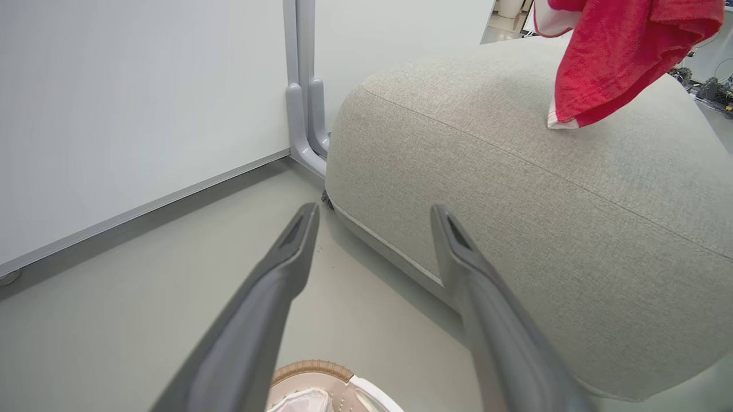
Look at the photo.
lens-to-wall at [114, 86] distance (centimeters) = 38
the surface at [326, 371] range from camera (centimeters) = 28
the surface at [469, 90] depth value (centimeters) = 37
